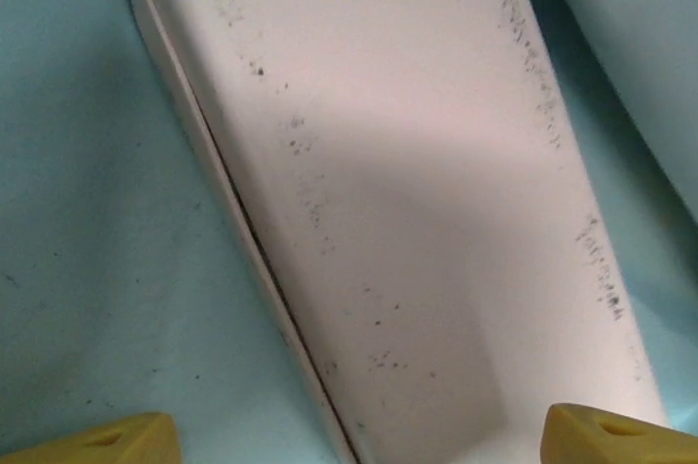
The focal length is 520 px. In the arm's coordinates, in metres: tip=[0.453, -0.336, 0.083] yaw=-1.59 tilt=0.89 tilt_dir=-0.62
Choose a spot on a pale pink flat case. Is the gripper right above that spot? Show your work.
Pale pink flat case: pixel (397, 194)
Going straight down, the gripper lands at: (355, 431)
Offset right in the image ≈ -0.005 m, after correcting for the viewing angle (in raw pixels, the point is right of the landing spot)
Offset up in the image ≈ 0.040 m
Image right, in the arm's axes = (cos(yaw), sin(yaw)) = (cos(-1.59), sin(-1.59)) = (-0.019, -1.000)
Image up, in the arm's axes = (-sin(yaw), cos(yaw)) = (1.000, -0.019)
Move = offset right × image right + offset up × image up = -0.005 × (-0.019, -1.000) + 0.040 × (1.000, -0.019) = (0.040, 0.004) m
Target = tip + move = (0.453, -0.336) + (0.040, 0.004) = (0.493, -0.332) m
Distance to move = √(0.040² + 0.004²) = 0.040 m
Lined up (within 0.02 m)? 0.040 ≥ 0.02, so no
